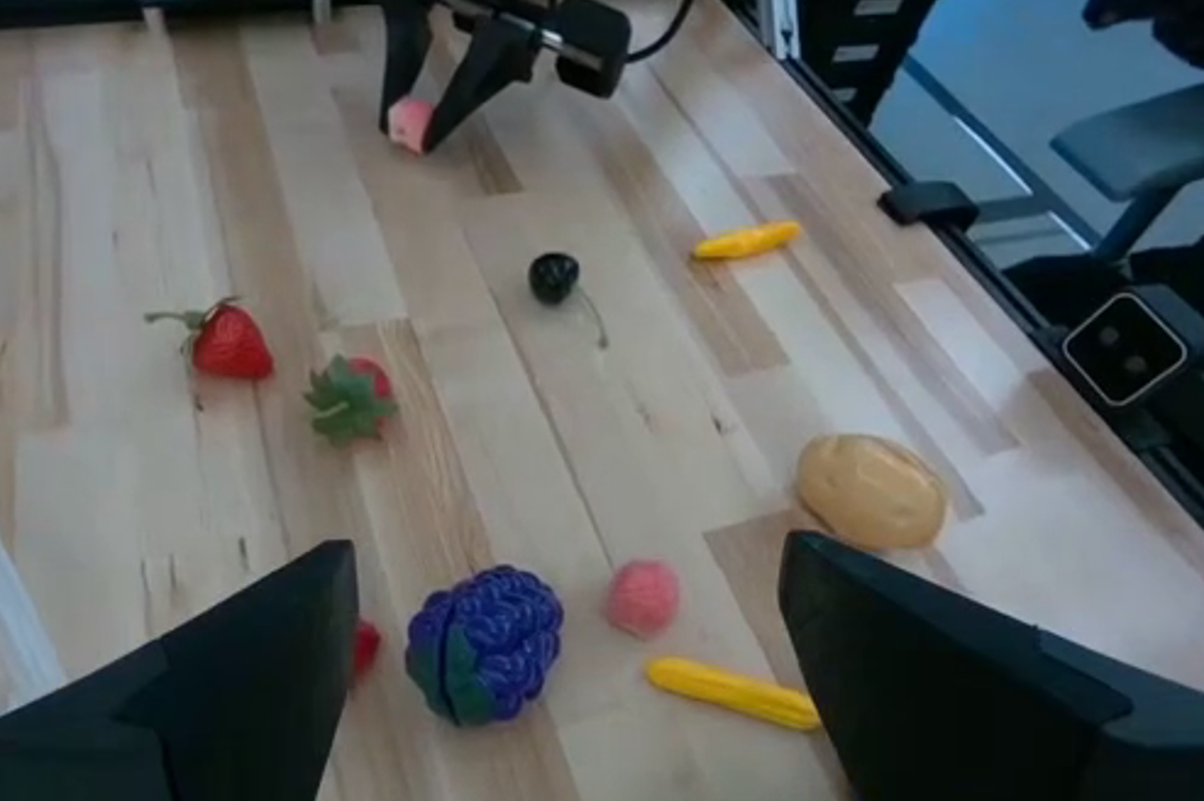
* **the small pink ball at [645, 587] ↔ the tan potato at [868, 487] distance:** 10 centimetres
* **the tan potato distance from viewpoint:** 31 centimetres
